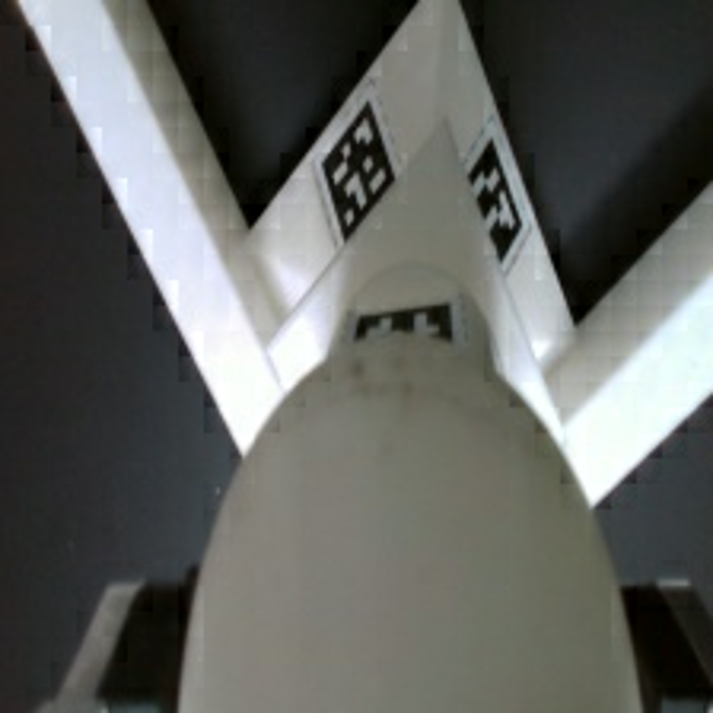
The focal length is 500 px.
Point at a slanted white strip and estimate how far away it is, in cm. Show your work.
Position in the image: (112, 62)
Edge pixels: (132, 225), (223, 181)
Span in pixels = sqrt((223 - 132)^2 + (225 - 181)^2) = 101 px
Actual span ≈ 3.2 cm
Distance = focal length * actual span / span in pixels = 500 * 3.2 / 101 = 15.8 cm
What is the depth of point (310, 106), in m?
0.178
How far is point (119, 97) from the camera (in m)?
0.152
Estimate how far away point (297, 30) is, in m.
0.173
